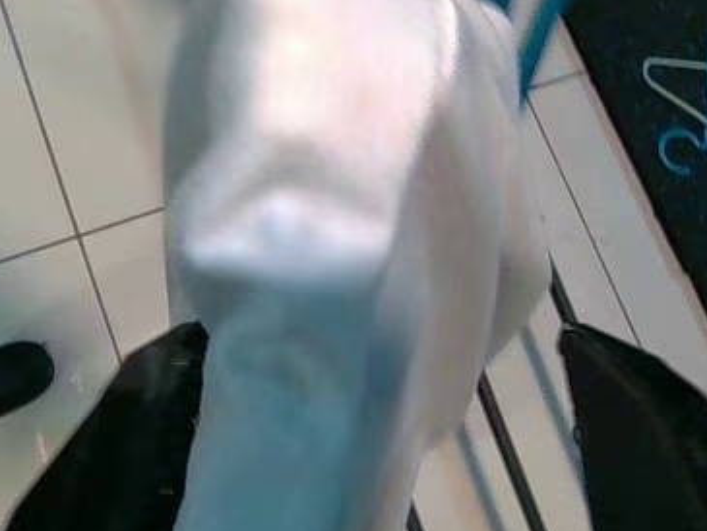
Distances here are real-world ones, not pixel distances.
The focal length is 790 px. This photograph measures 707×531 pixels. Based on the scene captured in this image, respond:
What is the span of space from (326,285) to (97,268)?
0.833 metres

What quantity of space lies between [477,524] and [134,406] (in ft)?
2.742

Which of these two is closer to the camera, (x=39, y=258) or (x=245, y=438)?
(x=245, y=438)

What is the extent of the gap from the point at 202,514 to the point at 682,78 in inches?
40.59

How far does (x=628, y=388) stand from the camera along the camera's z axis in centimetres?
9.5

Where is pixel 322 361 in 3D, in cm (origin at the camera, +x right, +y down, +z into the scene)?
(-0.3, 1.0, 8.1)

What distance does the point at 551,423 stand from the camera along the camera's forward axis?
887 mm

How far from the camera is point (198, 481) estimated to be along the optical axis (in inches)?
2.98

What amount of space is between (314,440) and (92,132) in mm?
882

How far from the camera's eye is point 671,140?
3.159ft

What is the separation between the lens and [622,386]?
9.6 cm

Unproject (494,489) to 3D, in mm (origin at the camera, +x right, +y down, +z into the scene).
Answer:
(154, 246, 871)

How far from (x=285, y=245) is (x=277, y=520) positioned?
0.089 ft

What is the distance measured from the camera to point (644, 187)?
3.126ft

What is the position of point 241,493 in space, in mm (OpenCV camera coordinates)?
(-11, 21, 74)

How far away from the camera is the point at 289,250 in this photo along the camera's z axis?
3.20 inches

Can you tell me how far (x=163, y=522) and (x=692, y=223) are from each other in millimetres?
968

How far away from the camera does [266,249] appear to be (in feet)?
0.265

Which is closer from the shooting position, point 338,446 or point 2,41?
point 338,446

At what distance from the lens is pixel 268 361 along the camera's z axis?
0.260 feet
